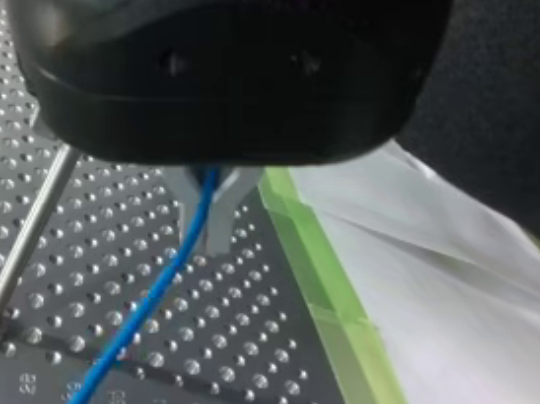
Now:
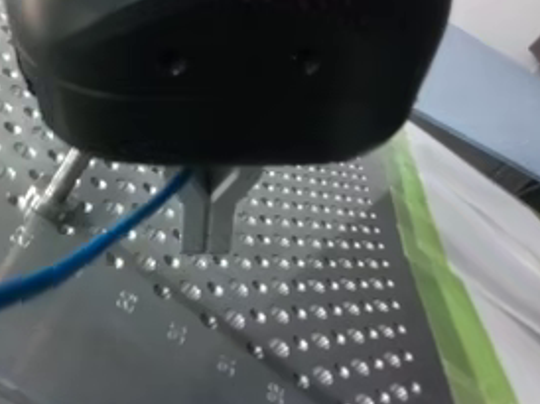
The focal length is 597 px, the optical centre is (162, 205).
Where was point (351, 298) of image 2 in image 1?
[234, 281]
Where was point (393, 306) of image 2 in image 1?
[264, 270]
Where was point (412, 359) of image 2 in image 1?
[286, 317]
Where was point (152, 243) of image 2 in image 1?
[76, 319]
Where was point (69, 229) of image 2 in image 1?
[10, 345]
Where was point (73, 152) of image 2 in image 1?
out of view
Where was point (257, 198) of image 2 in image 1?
[140, 215]
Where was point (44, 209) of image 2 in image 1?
out of view
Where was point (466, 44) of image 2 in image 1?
out of view
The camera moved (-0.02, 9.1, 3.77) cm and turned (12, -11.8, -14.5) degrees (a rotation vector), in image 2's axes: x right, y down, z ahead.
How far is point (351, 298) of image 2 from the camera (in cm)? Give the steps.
Match in image 1: (234, 281)
Lens distortion: small
With the camera's turn undone = (234, 281) rotated by (-12, 11.8, 14.5) degrees = (330, 454)
Disparity in y = 454 - 298 = 156 px
Pixels from centre = 454 - 205 = 249 px
Depth = (focal length × move down - pixels from centre × move ahead) / disparity = (597 × 9.1 - 249 × 3.77) / 156 = (5432.7 - 938.73) / 156 = 4493.97 / 156 = 28.8 cm
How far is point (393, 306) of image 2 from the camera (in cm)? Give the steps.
Match in image 1: (264, 270)
Lens distortion: small
With the camera's turn undone = (264, 270) rotated by (-12, 11.8, 14.5) degrees = (366, 452)
Disparity in y = 452 - 306 = 146 px
Pixels from centre = 452 - 205 = 247 px
Depth = (focal length × move down - pixels from centre × move ahead) / disparity = (597 × 9.1 - 247 × 3.77) / 146 = (5432.7 - 931.19) / 146 = 4501.51 / 146 = 30.8 cm
